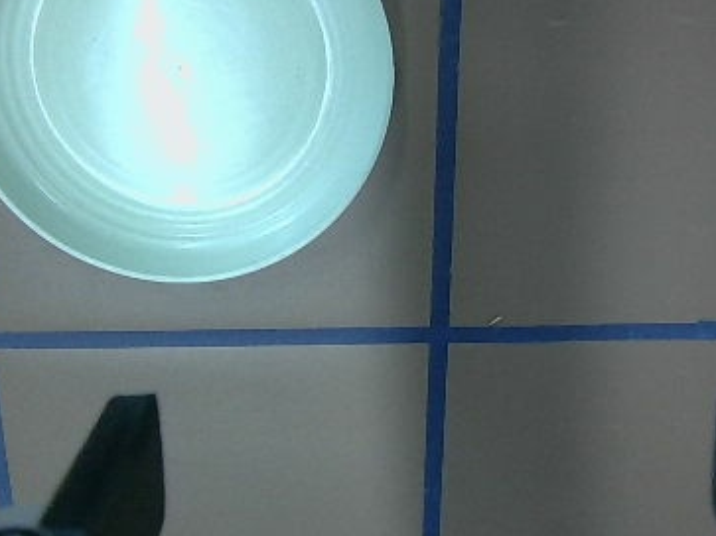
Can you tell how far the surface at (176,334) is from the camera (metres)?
0.486
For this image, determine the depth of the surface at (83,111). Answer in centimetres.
42.7
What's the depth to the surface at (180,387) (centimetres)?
50.0
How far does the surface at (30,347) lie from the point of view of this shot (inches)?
19.2
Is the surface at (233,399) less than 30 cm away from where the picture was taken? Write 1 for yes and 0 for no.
0
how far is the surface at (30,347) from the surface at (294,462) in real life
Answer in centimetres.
15.4
